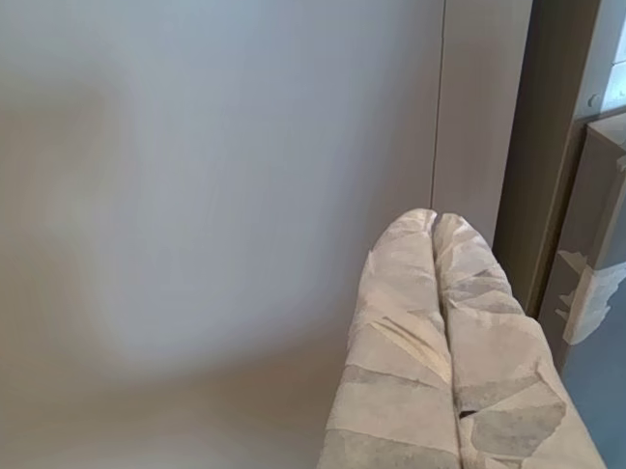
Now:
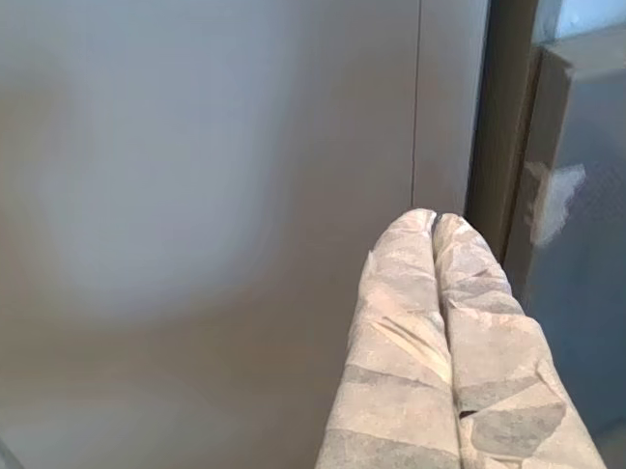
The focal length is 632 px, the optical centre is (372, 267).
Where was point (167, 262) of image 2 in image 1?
[136, 385]
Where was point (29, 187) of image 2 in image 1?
out of view
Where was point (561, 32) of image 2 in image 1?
[608, 104]
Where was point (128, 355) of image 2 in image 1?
out of view
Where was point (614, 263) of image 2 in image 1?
out of view
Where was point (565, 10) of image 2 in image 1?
[614, 79]
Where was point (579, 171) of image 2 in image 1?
out of view
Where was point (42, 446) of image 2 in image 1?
out of view
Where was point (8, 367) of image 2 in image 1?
out of view
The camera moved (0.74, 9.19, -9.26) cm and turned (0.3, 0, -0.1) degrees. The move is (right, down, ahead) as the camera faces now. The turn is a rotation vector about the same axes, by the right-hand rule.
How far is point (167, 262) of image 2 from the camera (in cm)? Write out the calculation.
Same point in image 1: (136, 385)
Lens distortion: small
With the camera's turn undone = (136, 385) rotated by (-0.3, 0, 0.1) degrees = (136, 388)
Shift in y = 388 − 262 = 126 px
Pixels from centre = 388 − 267 = 121 px
Depth = (focal length × move down − pixels from centre × move ahead) ÷ shift = (632 × 9.19 − 121 × (-9.26)) ÷ 126 = (5808.08 − (-1120.46)) ÷ 126 = 6928.54 ÷ 126 = 55.0 cm
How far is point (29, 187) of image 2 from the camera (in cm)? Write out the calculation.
Same point in image 1: out of view, so can't triangulate
Depth ≈ 45.0 cm
